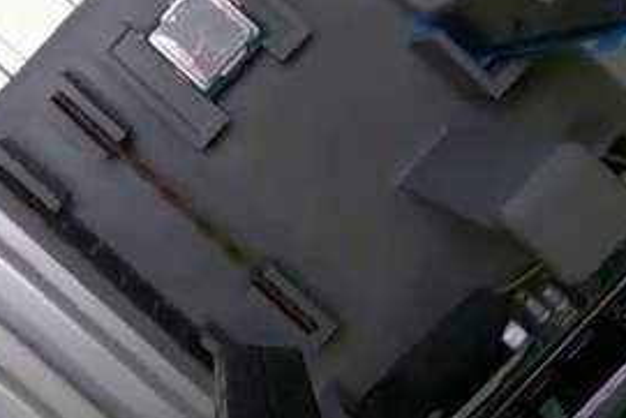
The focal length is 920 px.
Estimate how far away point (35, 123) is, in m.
0.362
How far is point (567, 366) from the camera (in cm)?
35.4
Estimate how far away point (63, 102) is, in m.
0.340
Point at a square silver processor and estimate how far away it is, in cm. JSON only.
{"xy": [204, 31], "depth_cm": 35.2}
